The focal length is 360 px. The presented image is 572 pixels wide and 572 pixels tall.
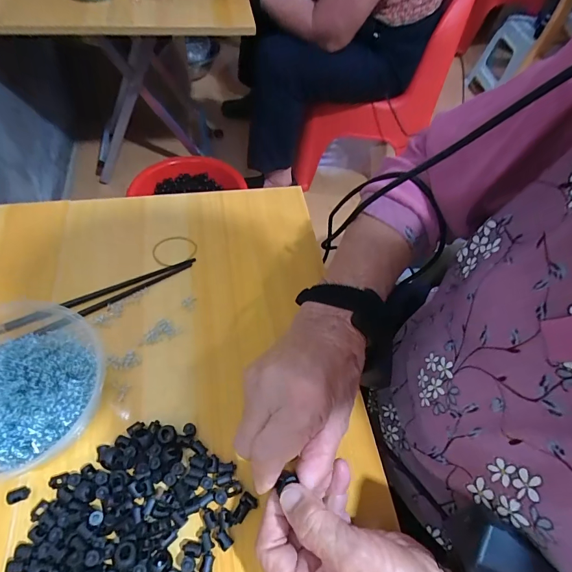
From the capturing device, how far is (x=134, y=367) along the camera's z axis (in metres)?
0.340

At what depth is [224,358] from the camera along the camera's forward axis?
35.6 centimetres

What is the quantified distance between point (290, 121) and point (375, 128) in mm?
256

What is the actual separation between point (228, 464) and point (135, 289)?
0.210 m

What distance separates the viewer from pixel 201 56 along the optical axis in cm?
158.5

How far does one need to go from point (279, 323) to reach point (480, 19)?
206.8 cm

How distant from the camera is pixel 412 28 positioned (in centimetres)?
89.1

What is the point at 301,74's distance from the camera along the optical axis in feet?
2.986

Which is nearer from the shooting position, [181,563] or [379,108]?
[181,563]

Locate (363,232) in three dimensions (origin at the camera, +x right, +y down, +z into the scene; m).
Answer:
(0.067, -0.045, 0.325)

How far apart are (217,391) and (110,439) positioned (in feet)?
0.327

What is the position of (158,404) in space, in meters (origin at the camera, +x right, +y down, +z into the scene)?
(-0.116, 0.109, 0.319)

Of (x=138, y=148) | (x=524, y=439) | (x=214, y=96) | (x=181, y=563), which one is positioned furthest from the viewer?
(x=214, y=96)

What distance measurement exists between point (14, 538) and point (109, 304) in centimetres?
21.1

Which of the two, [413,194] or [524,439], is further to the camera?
[413,194]

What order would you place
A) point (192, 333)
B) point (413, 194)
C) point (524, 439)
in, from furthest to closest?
1. point (192, 333)
2. point (413, 194)
3. point (524, 439)

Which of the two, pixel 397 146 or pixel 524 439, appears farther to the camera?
pixel 397 146

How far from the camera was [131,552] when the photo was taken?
245mm

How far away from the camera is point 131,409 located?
312 mm

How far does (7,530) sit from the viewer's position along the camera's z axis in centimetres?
26.0

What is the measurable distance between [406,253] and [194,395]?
0.231 meters

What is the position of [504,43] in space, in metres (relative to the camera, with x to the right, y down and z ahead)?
(0.914, -1.009, 1.632)

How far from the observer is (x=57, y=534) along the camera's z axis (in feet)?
0.821
